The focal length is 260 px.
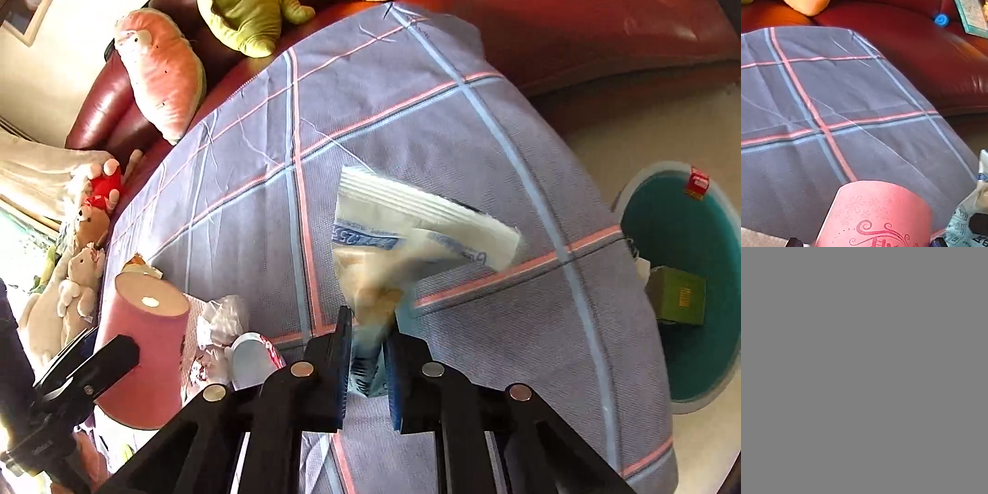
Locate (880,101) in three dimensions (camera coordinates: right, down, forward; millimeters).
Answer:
(23, -33, 378)

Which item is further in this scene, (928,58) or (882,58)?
(928,58)

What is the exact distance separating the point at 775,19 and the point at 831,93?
1.403 feet

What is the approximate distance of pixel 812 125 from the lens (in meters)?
0.302

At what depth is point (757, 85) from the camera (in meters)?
0.326

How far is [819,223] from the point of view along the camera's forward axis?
219 millimetres

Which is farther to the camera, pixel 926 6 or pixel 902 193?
pixel 926 6

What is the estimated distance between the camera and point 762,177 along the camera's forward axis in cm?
23.3

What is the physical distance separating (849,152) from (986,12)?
4.641 ft

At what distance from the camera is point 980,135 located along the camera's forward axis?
1331 millimetres

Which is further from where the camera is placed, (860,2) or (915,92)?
(860,2)

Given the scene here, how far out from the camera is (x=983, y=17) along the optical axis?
1.271 m

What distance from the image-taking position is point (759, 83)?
330mm

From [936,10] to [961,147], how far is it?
1.075 metres

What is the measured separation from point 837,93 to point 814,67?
6.7 cm

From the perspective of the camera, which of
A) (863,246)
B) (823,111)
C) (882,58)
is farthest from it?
(882,58)

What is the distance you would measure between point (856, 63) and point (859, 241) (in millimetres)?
373

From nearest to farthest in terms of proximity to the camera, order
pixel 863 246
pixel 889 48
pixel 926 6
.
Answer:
pixel 863 246 < pixel 889 48 < pixel 926 6

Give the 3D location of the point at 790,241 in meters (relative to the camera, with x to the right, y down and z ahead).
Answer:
(-0.032, 0.049, 0.100)

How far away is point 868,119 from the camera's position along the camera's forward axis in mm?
340

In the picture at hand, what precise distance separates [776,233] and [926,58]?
0.636 metres

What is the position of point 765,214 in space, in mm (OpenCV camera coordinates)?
(-88, 77, 207)

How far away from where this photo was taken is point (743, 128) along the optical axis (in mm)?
268
